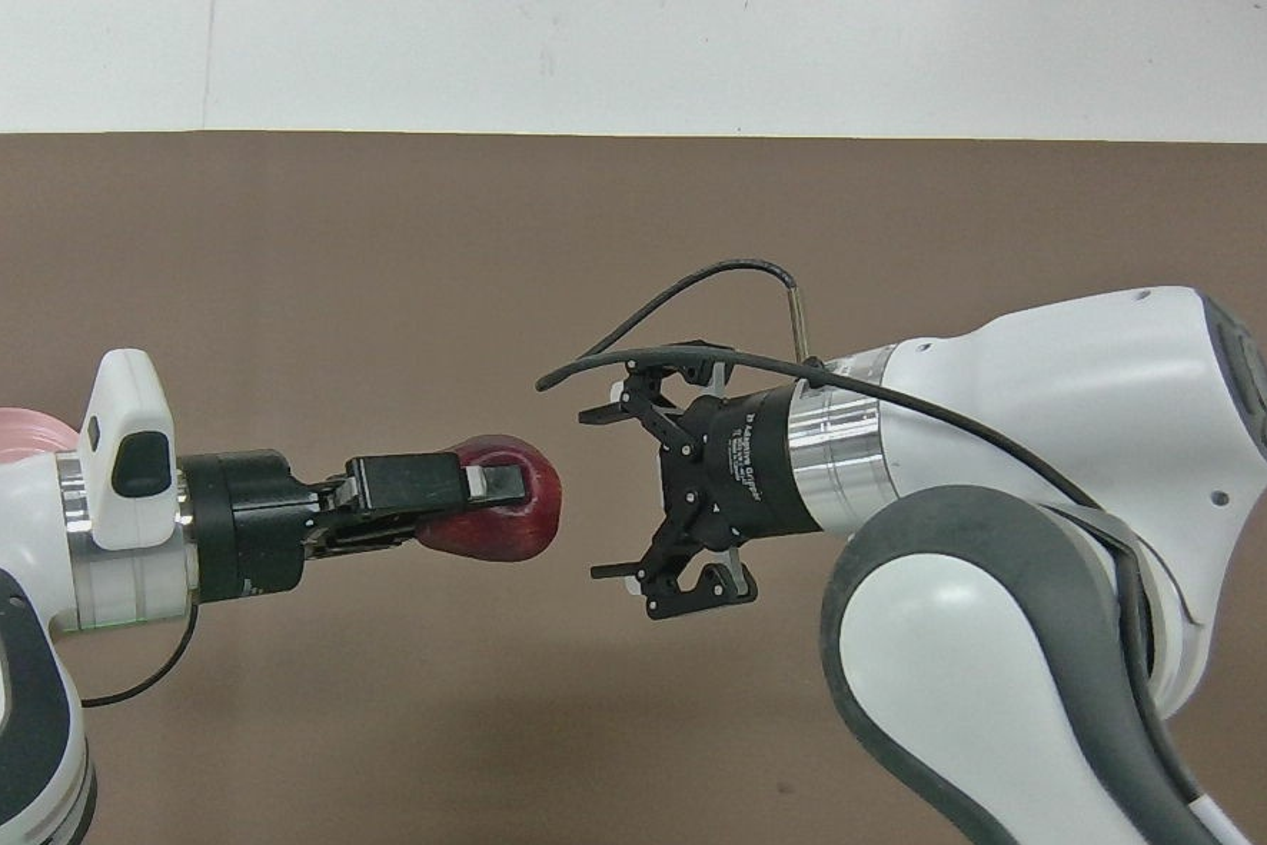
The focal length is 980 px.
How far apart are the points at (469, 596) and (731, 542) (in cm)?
40.0
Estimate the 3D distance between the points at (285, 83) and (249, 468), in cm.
60.8
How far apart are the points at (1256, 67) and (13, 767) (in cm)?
116.0
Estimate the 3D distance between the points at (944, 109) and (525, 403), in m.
0.49
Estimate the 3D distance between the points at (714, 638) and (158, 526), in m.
0.52
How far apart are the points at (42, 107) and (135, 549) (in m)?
0.72
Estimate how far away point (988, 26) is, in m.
0.96
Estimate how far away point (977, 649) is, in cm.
30.2
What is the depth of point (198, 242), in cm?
91.0
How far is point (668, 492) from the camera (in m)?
0.54
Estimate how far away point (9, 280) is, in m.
0.90
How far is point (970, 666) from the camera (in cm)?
30.3
